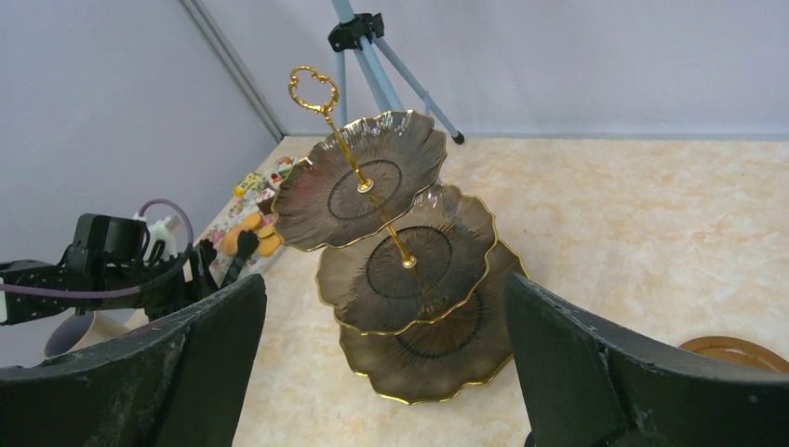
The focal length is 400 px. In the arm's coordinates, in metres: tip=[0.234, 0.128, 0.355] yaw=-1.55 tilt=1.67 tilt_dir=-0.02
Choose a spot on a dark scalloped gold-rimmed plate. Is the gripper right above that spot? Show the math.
Dark scalloped gold-rimmed plate: pixel (329, 216)
Going straight down, the gripper lands: below the picture
Offset right in the picture ≈ -0.090 m
Offset up in the picture ≈ 0.172 m
Picture right, in the arm's axes = (cos(yaw), sin(yaw)) = (cos(-1.55), sin(-1.55)) = (0.021, -1.000)
Picture up, in the arm's axes = (-sin(yaw), cos(yaw)) = (1.000, 0.021)
Move = offset right · picture right + offset up · picture up = -0.090 · (0.021, -1.000) + 0.172 · (1.000, 0.021) = (0.170, 0.094) m
Target = tip + move = (0.234, 0.128) + (0.170, 0.094) = (0.404, 0.222) m
Length of the move = √(0.170² + 0.094²) = 0.194 m
Lined up (within 0.02 m)? 0.194 ≥ 0.02, so no
